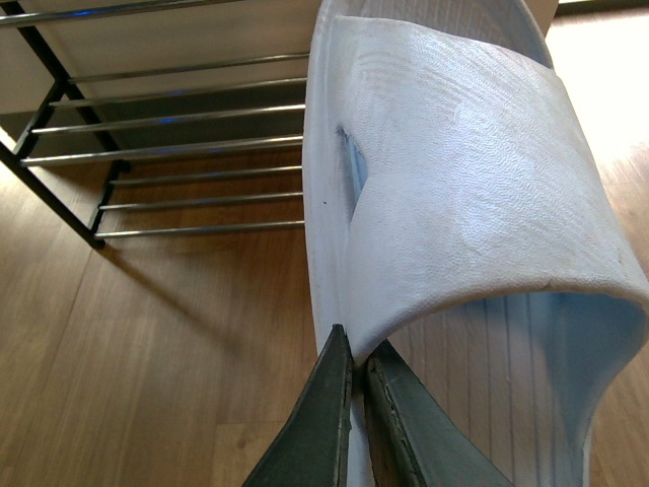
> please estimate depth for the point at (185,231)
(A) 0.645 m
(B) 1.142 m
(A)
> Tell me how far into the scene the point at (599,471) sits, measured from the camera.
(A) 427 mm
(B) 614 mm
(A)
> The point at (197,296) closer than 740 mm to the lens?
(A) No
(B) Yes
(B)
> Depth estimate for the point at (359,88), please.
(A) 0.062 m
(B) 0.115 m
(B)
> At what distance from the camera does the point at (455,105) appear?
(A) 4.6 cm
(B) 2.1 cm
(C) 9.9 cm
(C)
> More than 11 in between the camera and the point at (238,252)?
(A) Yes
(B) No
(A)
